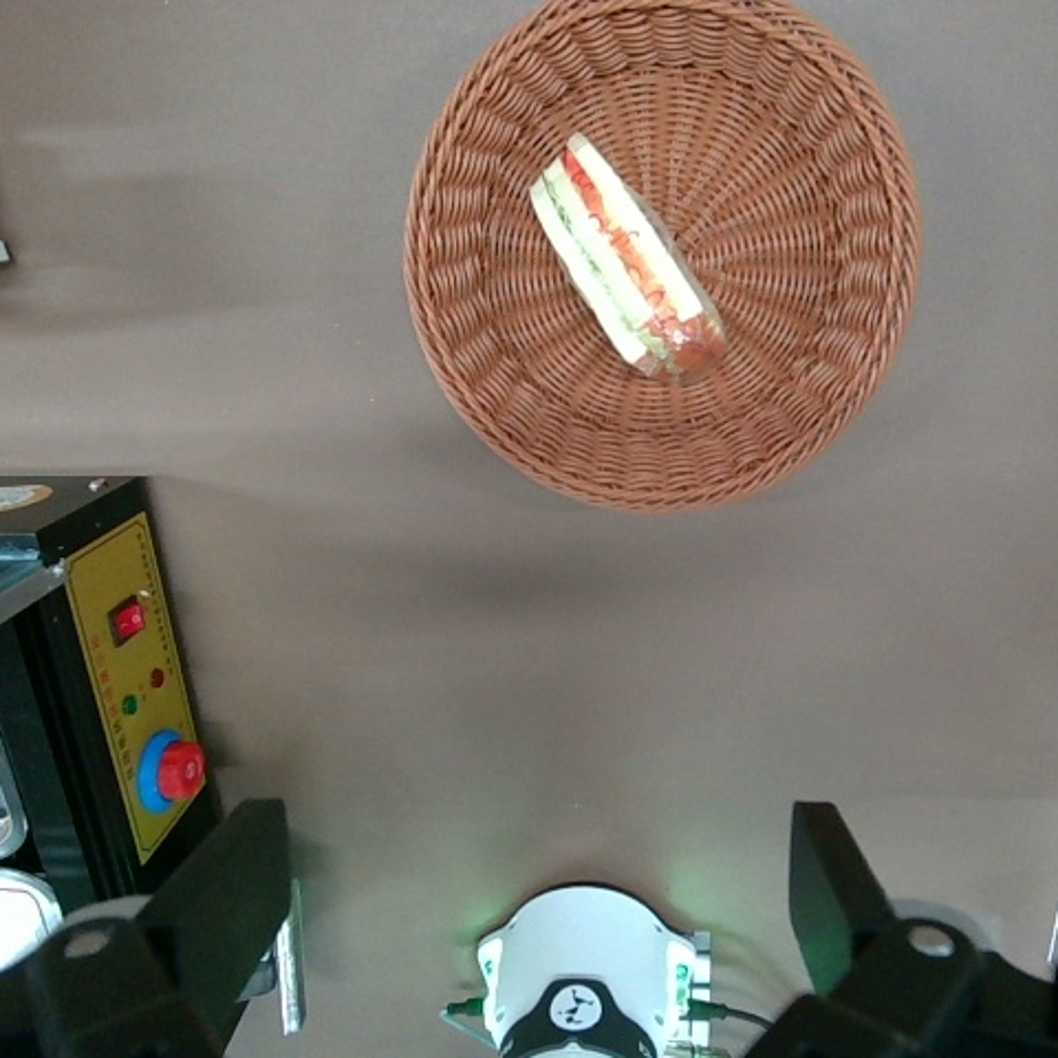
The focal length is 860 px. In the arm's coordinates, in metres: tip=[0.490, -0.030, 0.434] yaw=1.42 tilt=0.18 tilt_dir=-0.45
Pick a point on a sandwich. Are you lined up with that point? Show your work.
Sandwich: at (627, 258)
Where the gripper would land: (621, 407)
Gap right in the picture ≈ 0.007 m
Gap up in the picture ≈ 0.094 m
Picture right, in the arm's axes = (cos(yaw), sin(yaw)) = (cos(1.42), sin(1.42)) = (0.150, 0.989)
Picture up, in the arm's axes = (-sin(yaw), cos(yaw)) = (-0.989, 0.150)
Move = gap right × picture right + gap up × picture up = 0.007 × (0.150, 0.989) + 0.094 × (-0.989, 0.150) = (-0.092, 0.021) m
Goal = tip + move = (0.490, -0.030) + (-0.092, 0.021) = (0.398, -0.009) m
Distance to move = √((-0.092)² + 0.021²) = 0.094 m
Lined up (within 0.02 m)? 0.094 ≥ 0.02, so no
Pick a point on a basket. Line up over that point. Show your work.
Basket: at (781, 375)
Where the gripper would land: (621, 407)
Gap right in the picture ≈ 0.102 m
Gap up in the picture ≈ 0.021 m
Picture right, in the arm's axes = (cos(yaw), sin(yaw)) = (cos(1.42), sin(1.42)) = (0.150, 0.989)
Picture up, in the arm's axes = (-sin(yaw), cos(yaw)) = (-0.989, 0.150)
Move = gap right × picture right + gap up × picture up = 0.102 × (0.150, 0.989) + 0.021 × (-0.989, 0.150) = (-0.005, 0.104) m
Goal = tip + move = (0.490, -0.030) + (-0.005, 0.104) = (0.485, 0.074) m
Distance to move = √((-0.005)² + 0.104²) = 0.104 m
Lined up to begin with (within 0.02 m)? 0.104 ≥ 0.02, so no
